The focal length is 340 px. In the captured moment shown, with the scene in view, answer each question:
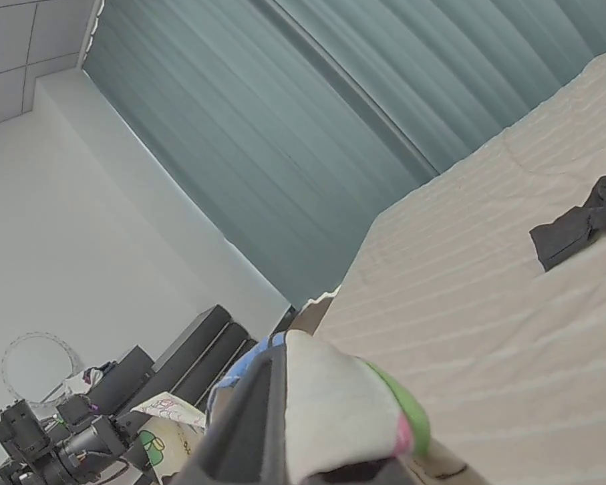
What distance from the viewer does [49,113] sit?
7.606ft

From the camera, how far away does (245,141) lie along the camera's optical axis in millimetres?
2186

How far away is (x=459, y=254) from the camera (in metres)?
0.92

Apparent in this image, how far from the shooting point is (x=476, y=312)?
70.6 cm

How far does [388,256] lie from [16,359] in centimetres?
234.4

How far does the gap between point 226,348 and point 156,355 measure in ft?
1.74

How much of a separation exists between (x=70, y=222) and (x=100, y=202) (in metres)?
0.31

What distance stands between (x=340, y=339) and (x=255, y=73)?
1561mm

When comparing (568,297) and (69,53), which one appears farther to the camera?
(69,53)

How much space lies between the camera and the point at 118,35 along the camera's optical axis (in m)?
2.12

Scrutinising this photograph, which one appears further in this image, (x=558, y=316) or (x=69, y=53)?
(x=69, y=53)

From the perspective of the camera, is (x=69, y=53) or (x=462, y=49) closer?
(x=462, y=49)

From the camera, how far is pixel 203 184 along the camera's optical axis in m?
2.60

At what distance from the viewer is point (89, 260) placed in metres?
2.38

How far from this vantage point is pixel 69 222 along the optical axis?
2.36m

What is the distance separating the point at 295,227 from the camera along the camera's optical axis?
7.988 feet

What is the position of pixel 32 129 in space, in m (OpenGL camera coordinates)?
(-2.357, 0.884, -2.370)

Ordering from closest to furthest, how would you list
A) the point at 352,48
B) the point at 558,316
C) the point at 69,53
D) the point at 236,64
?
the point at 558,316 < the point at 352,48 < the point at 236,64 < the point at 69,53

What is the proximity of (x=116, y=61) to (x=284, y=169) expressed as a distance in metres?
1.68

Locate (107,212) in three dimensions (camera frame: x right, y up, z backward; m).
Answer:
(-1.596, 0.201, -2.585)

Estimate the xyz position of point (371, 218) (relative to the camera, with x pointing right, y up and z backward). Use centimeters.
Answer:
(41.7, 13.8, -210.8)

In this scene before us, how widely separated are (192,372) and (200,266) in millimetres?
772

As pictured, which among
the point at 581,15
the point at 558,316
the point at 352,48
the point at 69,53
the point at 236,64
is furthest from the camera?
the point at 69,53
